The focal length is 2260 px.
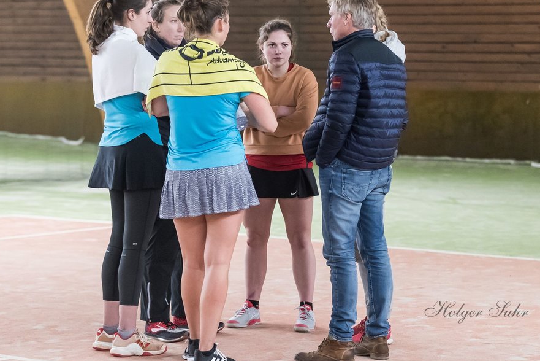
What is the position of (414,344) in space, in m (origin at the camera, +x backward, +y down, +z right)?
(-9.83, 0.71, 0.63)

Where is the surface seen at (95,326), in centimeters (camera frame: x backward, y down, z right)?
(-1056, 68, -81)

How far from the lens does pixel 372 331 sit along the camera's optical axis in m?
9.45

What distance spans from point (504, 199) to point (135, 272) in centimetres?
1254

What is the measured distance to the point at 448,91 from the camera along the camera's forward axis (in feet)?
97.9

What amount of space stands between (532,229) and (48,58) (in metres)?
18.3

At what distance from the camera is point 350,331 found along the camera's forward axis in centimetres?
916

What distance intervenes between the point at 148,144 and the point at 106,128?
0.88 feet

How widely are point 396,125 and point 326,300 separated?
270cm

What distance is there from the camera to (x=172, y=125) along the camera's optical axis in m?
8.77

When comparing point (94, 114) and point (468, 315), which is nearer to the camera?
point (468, 315)

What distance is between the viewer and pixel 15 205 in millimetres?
20494

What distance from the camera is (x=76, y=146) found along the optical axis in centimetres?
3339

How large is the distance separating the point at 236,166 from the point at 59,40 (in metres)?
25.7

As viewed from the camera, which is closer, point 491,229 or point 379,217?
point 379,217

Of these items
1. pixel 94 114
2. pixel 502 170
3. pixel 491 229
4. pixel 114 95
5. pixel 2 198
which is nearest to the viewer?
pixel 114 95

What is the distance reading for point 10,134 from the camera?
36.2 m

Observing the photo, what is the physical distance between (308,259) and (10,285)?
8.47ft

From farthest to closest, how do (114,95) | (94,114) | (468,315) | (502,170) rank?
(94,114), (502,170), (468,315), (114,95)

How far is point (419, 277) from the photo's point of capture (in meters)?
13.1

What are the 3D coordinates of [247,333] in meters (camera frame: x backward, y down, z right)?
(-10.34, 0.70, -0.10)

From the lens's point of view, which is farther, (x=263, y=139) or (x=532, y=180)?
(x=532, y=180)

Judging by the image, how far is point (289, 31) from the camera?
10484mm
